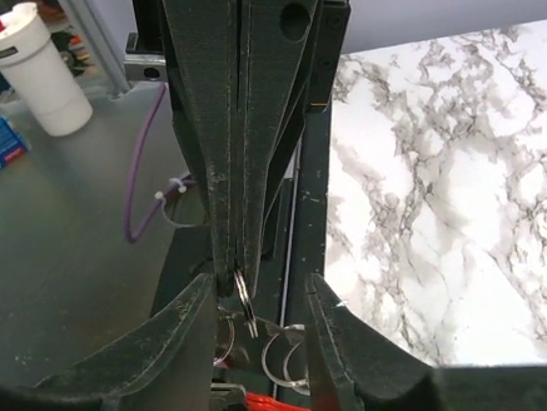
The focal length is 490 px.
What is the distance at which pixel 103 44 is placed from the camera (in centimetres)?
73.3

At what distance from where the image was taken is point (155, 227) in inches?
21.34

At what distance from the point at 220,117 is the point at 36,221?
1.798 ft

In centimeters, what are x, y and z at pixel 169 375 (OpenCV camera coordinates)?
(-1.7, 2.8, 8.1)

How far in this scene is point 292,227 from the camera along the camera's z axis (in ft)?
1.617

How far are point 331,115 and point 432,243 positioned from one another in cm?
23.1

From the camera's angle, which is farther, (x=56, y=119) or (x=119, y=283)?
(x=56, y=119)

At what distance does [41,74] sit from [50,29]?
1.753m

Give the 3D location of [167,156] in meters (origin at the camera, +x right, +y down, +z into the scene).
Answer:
(-0.136, -0.063, 0.632)

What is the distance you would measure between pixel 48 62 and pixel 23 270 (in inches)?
11.27

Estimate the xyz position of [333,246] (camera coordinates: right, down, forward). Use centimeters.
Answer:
(5.7, 3.8, 46.1)

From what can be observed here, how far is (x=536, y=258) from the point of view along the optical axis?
39.6cm

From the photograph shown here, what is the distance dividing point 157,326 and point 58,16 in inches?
95.80

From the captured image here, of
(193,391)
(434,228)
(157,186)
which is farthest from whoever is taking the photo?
(157,186)

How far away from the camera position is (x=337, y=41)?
6.67 inches

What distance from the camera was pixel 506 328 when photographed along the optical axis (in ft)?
1.190

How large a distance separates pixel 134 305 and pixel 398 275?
0.250 meters

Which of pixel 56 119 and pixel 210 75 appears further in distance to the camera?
pixel 56 119

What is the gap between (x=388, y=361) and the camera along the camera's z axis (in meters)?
0.080

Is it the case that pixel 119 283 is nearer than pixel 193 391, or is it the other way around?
pixel 193 391

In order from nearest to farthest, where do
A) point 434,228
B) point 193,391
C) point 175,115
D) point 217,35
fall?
1. point 193,391
2. point 217,35
3. point 175,115
4. point 434,228

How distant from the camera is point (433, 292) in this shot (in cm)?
40.0

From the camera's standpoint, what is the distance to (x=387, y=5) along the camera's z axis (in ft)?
2.176
